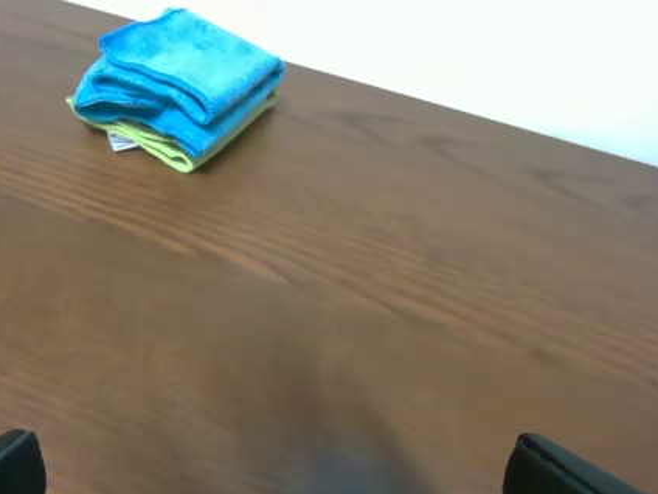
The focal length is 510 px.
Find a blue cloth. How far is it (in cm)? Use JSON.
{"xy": [179, 78], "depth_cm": 34.7}
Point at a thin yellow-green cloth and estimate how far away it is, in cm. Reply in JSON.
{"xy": [154, 142], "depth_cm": 38.1}
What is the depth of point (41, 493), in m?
0.098
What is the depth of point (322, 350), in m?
0.291
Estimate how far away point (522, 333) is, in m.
0.329
